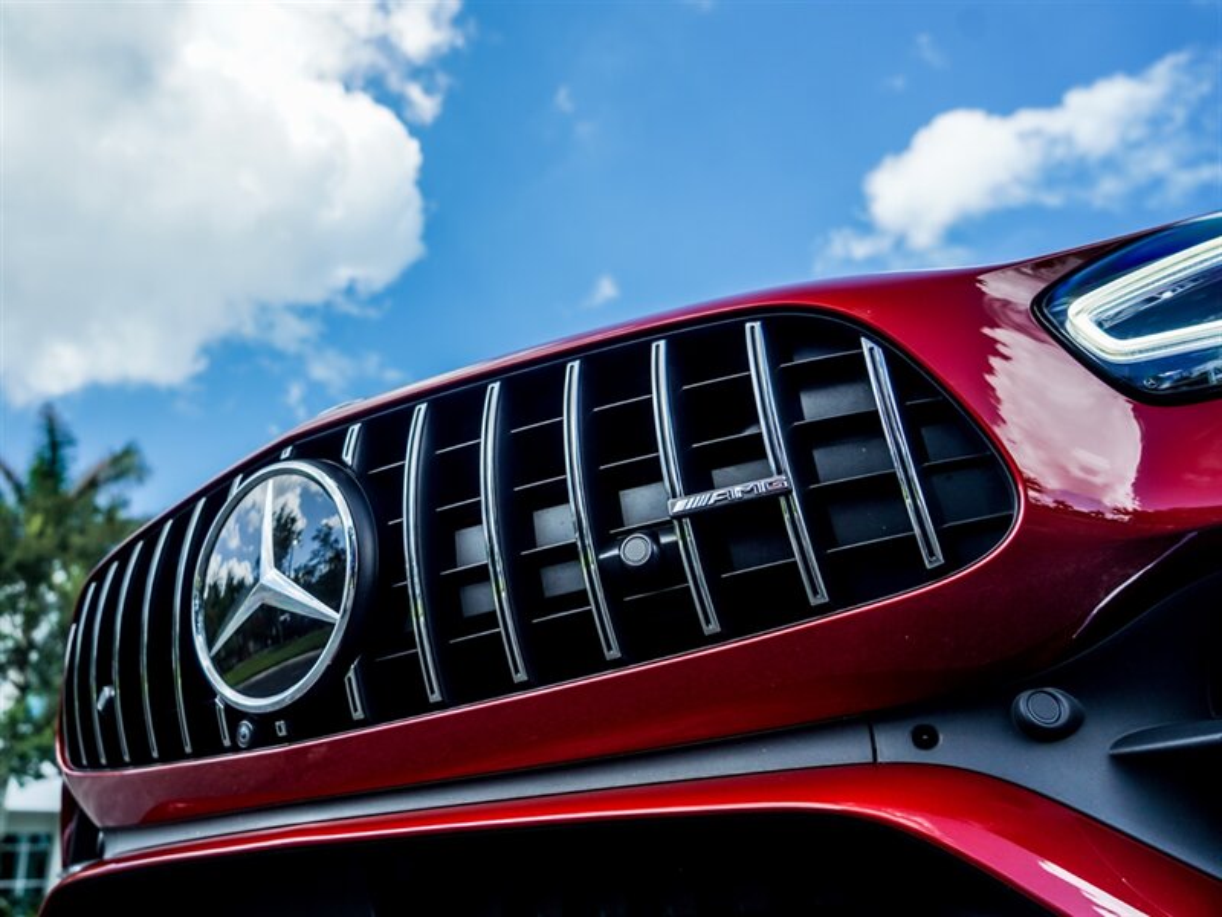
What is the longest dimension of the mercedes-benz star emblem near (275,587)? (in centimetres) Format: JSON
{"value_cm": 18.0}
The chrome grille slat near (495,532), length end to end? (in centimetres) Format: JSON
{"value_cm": 19.6}
